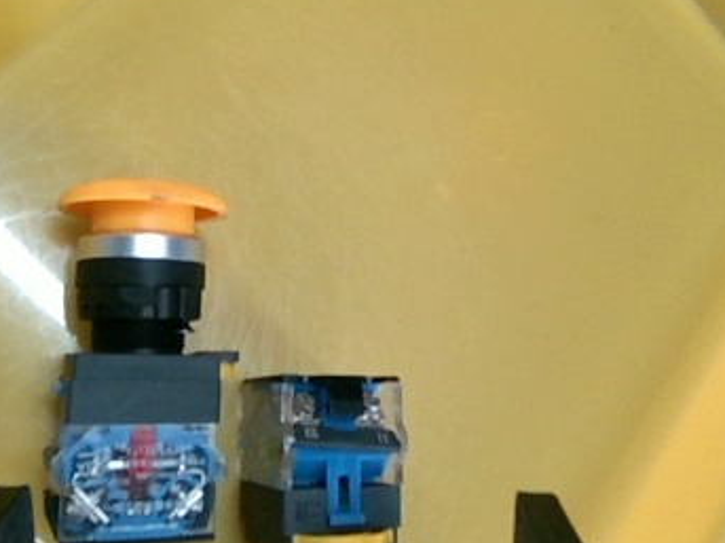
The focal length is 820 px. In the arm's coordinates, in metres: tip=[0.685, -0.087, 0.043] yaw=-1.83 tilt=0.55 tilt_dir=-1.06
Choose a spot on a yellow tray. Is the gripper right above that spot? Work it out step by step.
Yellow tray: at (499, 85)
Going straight down, the gripper lands at: (225, 498)
Error right in the picture ≈ 0.091 m
Error up in the picture ≈ 0.124 m
Picture right, in the arm's axes = (cos(yaw), sin(yaw)) = (cos(-1.83), sin(-1.83)) = (-0.256, -0.967)
Picture up, in the arm's axes = (-sin(yaw), cos(yaw)) = (0.967, -0.256)
Move = error right × picture right + error up × picture up = 0.091 × (-0.256, -0.967) + 0.124 × (0.967, -0.256) = (0.097, -0.120) m
New position = tip + move = (0.685, -0.087) + (0.097, -0.120) = (0.782, -0.207) m
Distance to move = √(0.097² + (-0.120)²) = 0.154 m
Lined up (within 0.02 m)? 0.154 ≥ 0.02, so no
